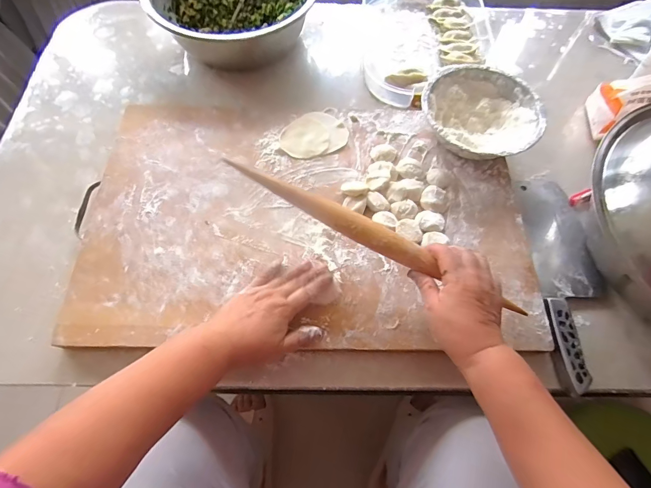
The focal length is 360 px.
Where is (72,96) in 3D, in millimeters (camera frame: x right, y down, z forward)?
(-408, -238, 582)

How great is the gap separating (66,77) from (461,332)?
0.707 meters

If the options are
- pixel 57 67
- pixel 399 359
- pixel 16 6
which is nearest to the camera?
pixel 399 359

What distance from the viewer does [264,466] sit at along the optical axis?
712 millimetres

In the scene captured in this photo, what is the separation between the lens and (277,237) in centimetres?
46.0

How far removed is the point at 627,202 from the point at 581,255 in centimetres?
8.7

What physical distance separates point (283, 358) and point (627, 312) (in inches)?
16.59

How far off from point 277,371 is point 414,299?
0.179 metres

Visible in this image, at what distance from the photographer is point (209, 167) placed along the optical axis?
0.500 metres

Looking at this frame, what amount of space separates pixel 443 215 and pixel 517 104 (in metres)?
0.206

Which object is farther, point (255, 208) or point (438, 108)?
point (438, 108)

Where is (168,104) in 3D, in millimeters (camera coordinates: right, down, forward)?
(-244, -216, 560)

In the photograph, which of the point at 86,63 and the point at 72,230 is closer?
the point at 72,230

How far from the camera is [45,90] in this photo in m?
0.583

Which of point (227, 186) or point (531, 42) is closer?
point (227, 186)

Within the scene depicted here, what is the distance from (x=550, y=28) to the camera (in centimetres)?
68.4

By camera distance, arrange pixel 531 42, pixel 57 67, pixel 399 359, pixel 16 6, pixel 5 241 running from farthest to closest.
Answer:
pixel 16 6
pixel 531 42
pixel 57 67
pixel 5 241
pixel 399 359

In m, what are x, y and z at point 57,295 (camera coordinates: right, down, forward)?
(-0.329, 0.064, 0.442)

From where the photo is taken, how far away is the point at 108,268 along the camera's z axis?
0.436 metres

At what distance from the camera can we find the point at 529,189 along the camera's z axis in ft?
1.690

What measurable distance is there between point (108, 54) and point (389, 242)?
0.593 meters

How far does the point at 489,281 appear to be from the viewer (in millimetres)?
362

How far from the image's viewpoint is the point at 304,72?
2.014 ft
